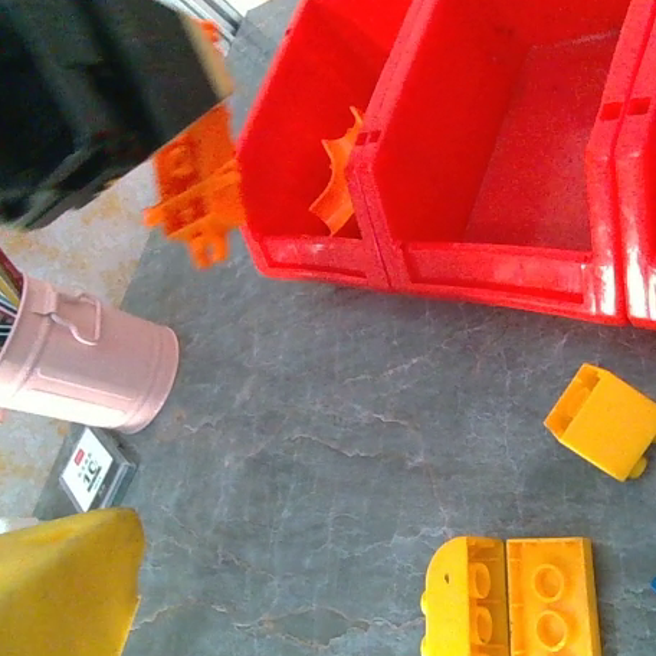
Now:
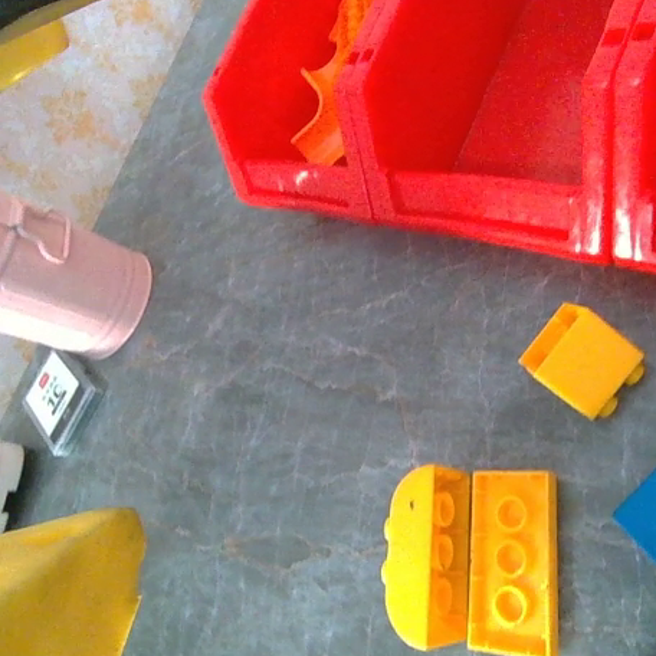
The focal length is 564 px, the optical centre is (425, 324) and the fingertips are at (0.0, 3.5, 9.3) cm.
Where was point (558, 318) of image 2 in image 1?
[580, 379]
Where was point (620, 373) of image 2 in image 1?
[647, 433]
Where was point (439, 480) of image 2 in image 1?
[472, 550]
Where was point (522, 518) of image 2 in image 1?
[560, 587]
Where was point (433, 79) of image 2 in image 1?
[439, 152]
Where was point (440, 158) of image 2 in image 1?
[450, 228]
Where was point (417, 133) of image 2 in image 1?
[428, 203]
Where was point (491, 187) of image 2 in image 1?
[503, 255]
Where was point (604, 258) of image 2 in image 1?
[621, 318]
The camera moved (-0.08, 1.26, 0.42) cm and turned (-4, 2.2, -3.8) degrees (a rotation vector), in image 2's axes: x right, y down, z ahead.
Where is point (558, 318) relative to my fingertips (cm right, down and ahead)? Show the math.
Same point in image 1: (580, 379)
Lens distortion: small
Corrected for the turn = (580, 379) rotated by (4, -2.2, 3.8) degrees = (554, 348)
Parallax in y = 348 − 318 = 30 px
Pixels from centre = 348 − 324 = 24 px
Depth = (focal length × move down − pixels from centre × move ahead) / parallax = (564 × 1.26 − 24 × 0.42) / 30 = (710.64 − 10.08) / 30 = 700.56 / 30 = 23.4 cm
Right of the camera = (x − centre x) × depth / focal length = (558 − 425) × 23.4 / 564 = 5.5 cm
Down from the camera = (y − centre y) × depth / focal length = (318 − 324) × 23.4 / 564 = -0.2 cm
Offset = (right, down, depth) − fingertips = (5.5, -0.2, 23.4) − (0.0, 3.5, 9.3) = (5.5, -3.7, 14.1) cm
Would closing now pinch that exact spot? no
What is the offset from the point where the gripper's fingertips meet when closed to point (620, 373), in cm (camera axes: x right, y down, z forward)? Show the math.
Same point in image 1: (647, 433)
Lens distortion: small
Corrected for the turn = (647, 433) rotated by (4, -2.2, 3.8) degrees = (614, 405)
Parallax in y = 405 − 373 = 32 px
Pixels from centre = 405 − 324 = 81 px
Depth = (focal length × move down − pixels from centre × move ahead) / parallax = (564 × 1.26 − 81 × 0.42) / 32 = (710.64 − 34.02) / 32 = 676.62 / 32 = 21.1 cm
Right of the camera = (x − centre x) × depth / focal length = (620 − 425) × 21.1 / 564 = 7.3 cm
Down from the camera = (y − centre y) × depth / focal length = (373 − 324) × 21.1 / 564 = 1.8 cm
Offset = (right, down, depth) − fingertips = (7.3, 1.8, 21.1) − (0.0, 3.5, 9.3) = (7.3, -1.7, 11.8) cm
Would closing now pinch that exact spot? no
